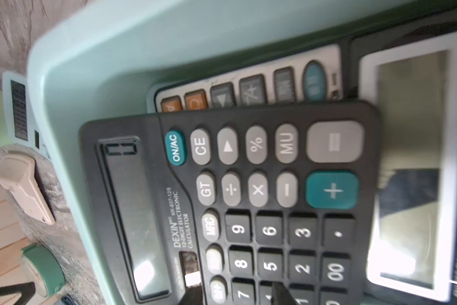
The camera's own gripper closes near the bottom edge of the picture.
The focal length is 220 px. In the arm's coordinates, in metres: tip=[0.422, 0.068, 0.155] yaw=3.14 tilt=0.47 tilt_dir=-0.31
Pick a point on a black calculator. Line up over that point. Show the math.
Black calculator: at (260, 209)
Spot straight below the gripper: (266, 252)
Error right in the picture ≈ -0.005 m
Error up in the picture ≈ 0.023 m
Picture right, in the arm's axes = (cos(yaw), sin(yaw)) = (cos(3.14), sin(3.14)) = (-1.000, 0.002)
Picture up, in the arm's axes = (-sin(yaw), cos(yaw)) = (-0.002, -1.000)
Move = error right × picture right + error up × picture up = -0.005 × (-1.000, 0.002) + 0.023 × (-0.002, -1.000) = (0.005, -0.023) m
Target = tip + move = (0.422, 0.068) + (0.005, -0.023) = (0.427, 0.045) m
Distance to move = √(0.005² + (-0.023)²) = 0.024 m
Lined up before moving (within 0.02 m)? 0.024 ≥ 0.02, so no
